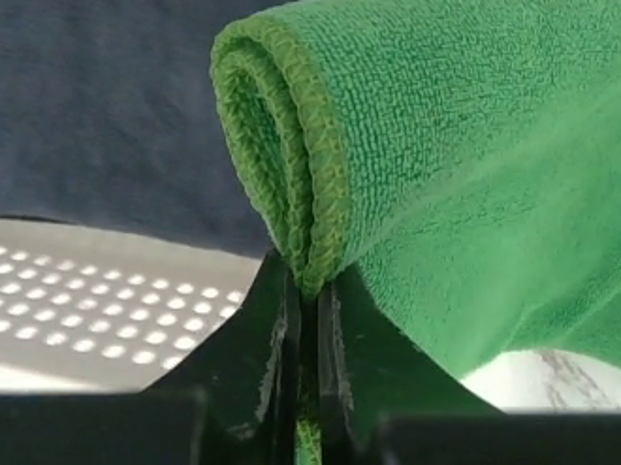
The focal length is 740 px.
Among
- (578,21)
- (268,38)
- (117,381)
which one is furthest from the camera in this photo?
(117,381)

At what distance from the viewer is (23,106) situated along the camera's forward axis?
11.90 inches

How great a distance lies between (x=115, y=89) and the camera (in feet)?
0.958

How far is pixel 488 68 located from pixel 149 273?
0.715 feet

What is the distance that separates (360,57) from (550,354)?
0.225 meters

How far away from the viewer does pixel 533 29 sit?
0.142 metres

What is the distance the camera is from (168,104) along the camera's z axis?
288 millimetres

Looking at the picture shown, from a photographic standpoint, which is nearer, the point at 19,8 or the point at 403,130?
the point at 403,130

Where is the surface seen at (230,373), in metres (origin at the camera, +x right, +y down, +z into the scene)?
(-0.009, 0.016, 0.085)

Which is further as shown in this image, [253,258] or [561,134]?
[253,258]

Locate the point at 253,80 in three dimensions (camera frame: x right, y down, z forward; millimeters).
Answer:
(-9, -24, 115)

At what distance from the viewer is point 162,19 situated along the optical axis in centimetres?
28.0

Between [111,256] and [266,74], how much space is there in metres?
0.232

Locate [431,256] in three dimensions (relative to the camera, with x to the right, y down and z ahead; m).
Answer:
(0.026, 0.005, 0.156)

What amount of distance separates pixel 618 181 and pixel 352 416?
0.525 feet

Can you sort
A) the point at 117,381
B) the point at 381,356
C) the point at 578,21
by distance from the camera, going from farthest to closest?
1. the point at 117,381
2. the point at 578,21
3. the point at 381,356

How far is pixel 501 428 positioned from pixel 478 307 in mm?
151

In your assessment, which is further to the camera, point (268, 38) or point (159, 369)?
point (159, 369)

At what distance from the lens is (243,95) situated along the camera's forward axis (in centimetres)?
11.6

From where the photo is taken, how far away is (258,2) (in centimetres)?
27.0

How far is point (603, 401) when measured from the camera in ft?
1.004

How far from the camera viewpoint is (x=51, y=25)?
290 mm

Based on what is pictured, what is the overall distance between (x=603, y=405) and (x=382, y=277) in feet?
0.662
